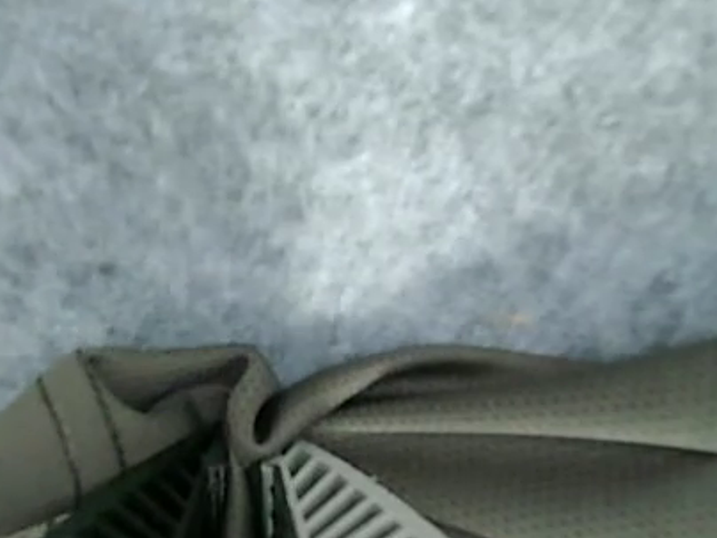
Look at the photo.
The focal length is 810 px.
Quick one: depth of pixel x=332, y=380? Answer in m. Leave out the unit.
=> 0.127
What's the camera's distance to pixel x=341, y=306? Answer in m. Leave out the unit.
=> 0.131
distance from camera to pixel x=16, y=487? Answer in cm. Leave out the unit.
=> 11.7
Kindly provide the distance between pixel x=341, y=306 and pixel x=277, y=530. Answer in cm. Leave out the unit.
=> 3.7
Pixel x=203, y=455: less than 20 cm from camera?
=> yes
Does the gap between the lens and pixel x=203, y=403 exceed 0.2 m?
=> no
